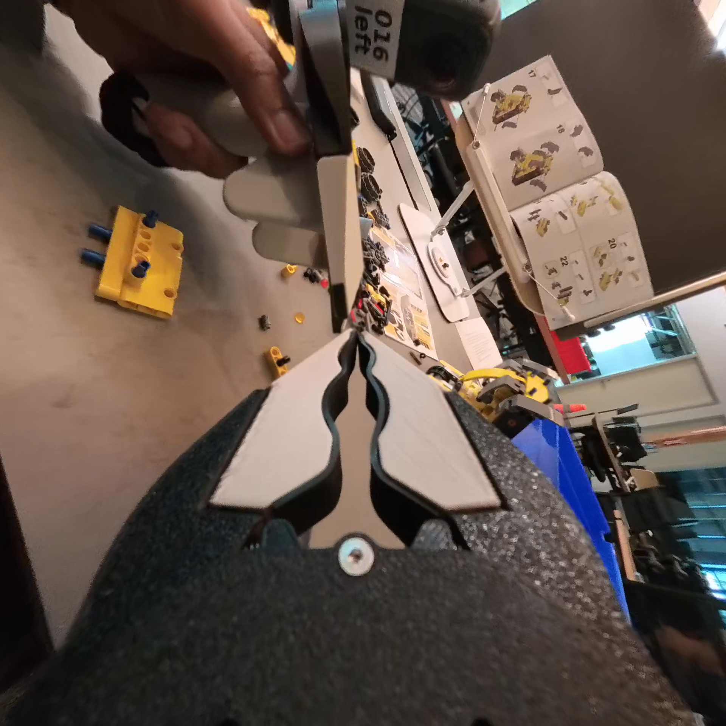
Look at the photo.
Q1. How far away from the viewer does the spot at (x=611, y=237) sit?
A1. The camera is 39.1 cm from the spot at (x=611, y=237).

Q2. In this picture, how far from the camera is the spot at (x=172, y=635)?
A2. I'd say 4.3 cm.

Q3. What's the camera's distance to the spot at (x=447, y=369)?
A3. About 37.9 cm from the camera.

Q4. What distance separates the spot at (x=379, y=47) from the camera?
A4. 16.9 cm from the camera.

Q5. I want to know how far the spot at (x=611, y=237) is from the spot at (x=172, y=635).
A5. Somewhere around 52.9 cm.

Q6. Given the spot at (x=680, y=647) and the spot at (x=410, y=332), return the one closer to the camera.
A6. It looks like the spot at (x=410, y=332) is nearer.

